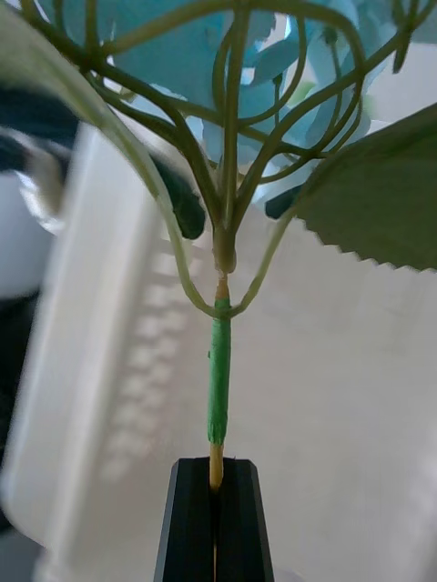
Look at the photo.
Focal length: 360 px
Question: Looking at this photo, what's the depth of the spot at pixel 126,443? No need to be exact. Spell it out.
Answer: twenty-nine centimetres

Question: Under 40 centimetres from the camera, the spot at pixel 312,322?
Answer: yes

Question: I'd like the distance from the camera to the spot at pixel 274,305. No need to be exact. Spell it out.
Answer: thirty-one centimetres

Question: At what distance from the camera does the spot at pixel 319,291 appear? No need to be exact. Spell it out.
Answer: thirty centimetres

Question: Let me know the depth of the spot at pixel 309,307. No need to be exact. Spell it out.
Answer: thirty-one centimetres

Question: How far does the camera sit from the spot at pixel 313,296? No need to be exact. Spell it out.
Answer: thirty centimetres

Question: Measure how far the spot at pixel 319,291 and the spot at pixel 126,443 are from each other. No need to be exact. Spell it out.
Answer: twenty-one centimetres

Question: What is the distance between the camera and the spot at pixel 327,254? No need to be exact. Spell it out.
Answer: thirty centimetres

